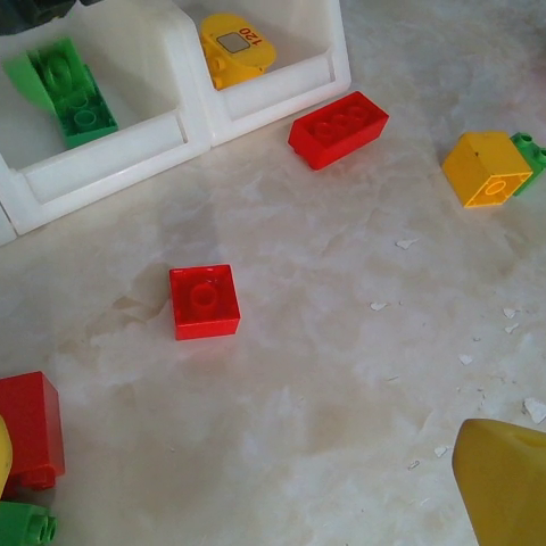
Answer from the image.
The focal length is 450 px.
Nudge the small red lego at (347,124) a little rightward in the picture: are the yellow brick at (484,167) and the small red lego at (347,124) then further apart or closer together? closer together
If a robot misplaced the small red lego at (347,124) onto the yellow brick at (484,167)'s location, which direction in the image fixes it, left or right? left
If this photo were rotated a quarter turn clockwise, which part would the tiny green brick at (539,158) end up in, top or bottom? bottom
